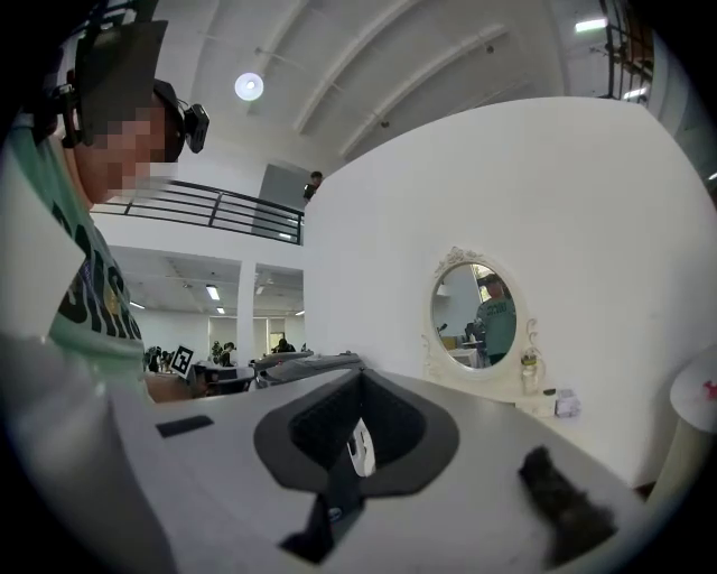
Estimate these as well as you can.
the depth at the spot at pixel column 327, row 219?
Options: 2.2 m | 1.3 m | 3.9 m | 6.9 m

2.2 m

the depth at the spot at pixel column 416, row 332?
Options: 5.1 m | 1.8 m | 3.0 m | 1.0 m

1.0 m

the depth at the spot at pixel column 288, row 287?
Options: 3.9 m | 2.0 m | 7.6 m

3.9 m

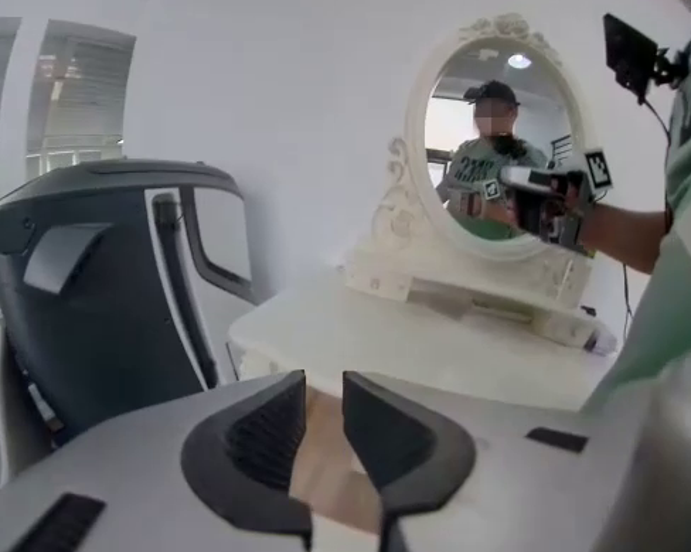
the depth at the spot at pixel column 257, row 374?
Options: 0.4 m | 0.3 m | 0.6 m

0.4 m

the depth at the spot at pixel column 332, row 225?
Options: 1.4 m | 0.3 m | 0.7 m

0.7 m

the depth at the spot at pixel column 381, row 326?
Options: 1.0 m | 0.5 m

0.5 m

